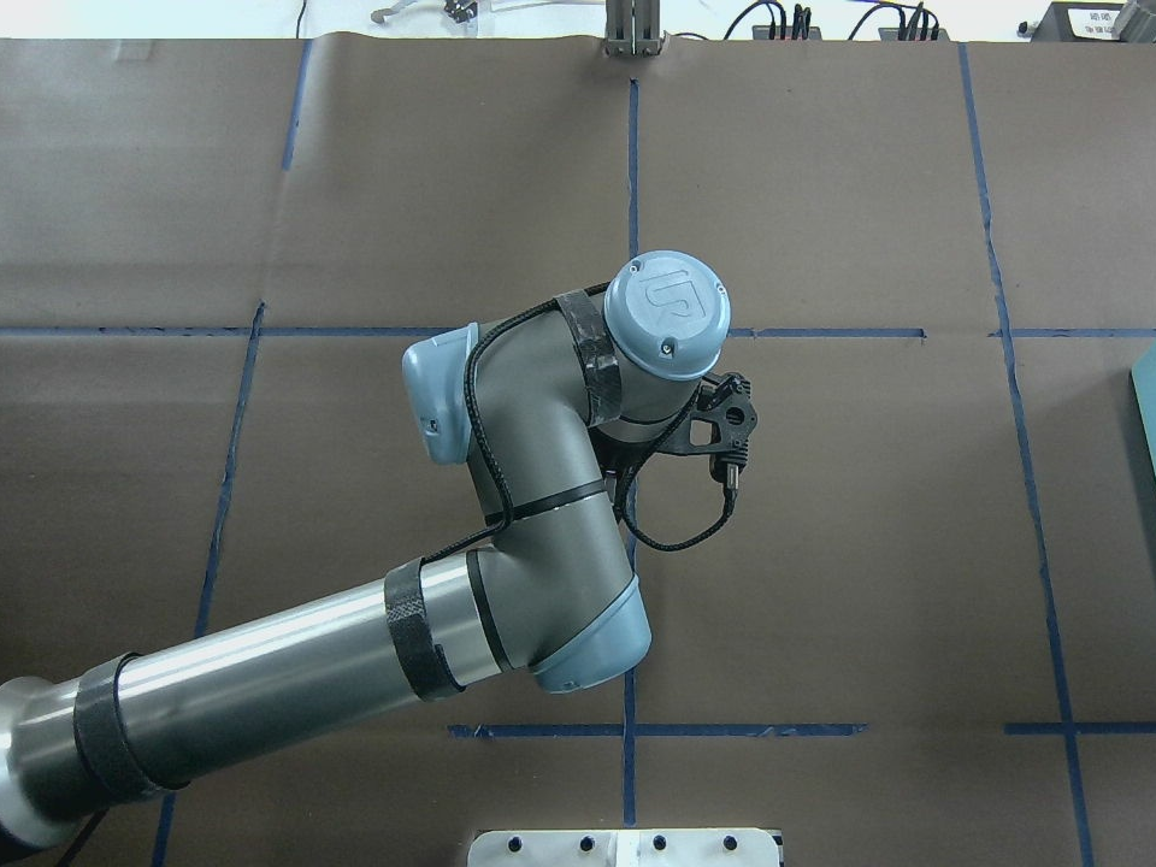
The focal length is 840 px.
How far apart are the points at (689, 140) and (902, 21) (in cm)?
38.6
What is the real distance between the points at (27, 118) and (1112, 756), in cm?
134.1
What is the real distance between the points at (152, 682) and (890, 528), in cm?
62.6
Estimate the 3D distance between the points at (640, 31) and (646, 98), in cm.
7.4
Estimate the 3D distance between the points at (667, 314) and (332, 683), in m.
0.276
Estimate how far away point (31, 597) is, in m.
0.792
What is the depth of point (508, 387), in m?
0.478
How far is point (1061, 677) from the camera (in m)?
0.776
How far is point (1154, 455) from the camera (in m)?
0.837
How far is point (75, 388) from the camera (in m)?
0.866
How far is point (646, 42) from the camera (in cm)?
100.8
